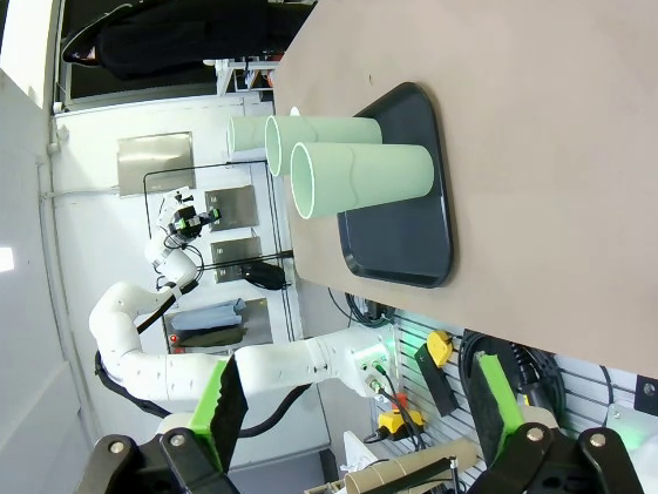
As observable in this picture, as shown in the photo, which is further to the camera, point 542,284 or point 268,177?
point 268,177

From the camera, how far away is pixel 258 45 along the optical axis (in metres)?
2.243

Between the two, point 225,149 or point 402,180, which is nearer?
point 402,180

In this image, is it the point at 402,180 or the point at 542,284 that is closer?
the point at 542,284

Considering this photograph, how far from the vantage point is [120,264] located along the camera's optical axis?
391.4 cm

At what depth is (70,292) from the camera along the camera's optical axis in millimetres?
3752

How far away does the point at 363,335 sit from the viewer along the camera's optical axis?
1.015 m

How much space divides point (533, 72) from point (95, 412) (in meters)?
4.799

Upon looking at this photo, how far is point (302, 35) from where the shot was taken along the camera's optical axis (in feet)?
2.883

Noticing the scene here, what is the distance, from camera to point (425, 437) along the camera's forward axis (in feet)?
2.964

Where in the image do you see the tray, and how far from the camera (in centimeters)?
(404, 238), 59.2 centimeters

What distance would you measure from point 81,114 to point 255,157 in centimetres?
192.3

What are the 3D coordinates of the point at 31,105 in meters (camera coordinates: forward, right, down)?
(3.053, -2.722, -1.276)

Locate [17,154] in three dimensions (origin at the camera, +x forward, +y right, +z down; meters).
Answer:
(2.840, -2.626, -0.768)

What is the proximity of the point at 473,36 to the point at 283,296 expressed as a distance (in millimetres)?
4050

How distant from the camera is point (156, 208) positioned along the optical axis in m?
4.011

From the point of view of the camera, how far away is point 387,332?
994 millimetres

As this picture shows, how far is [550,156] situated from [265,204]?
4.109 meters
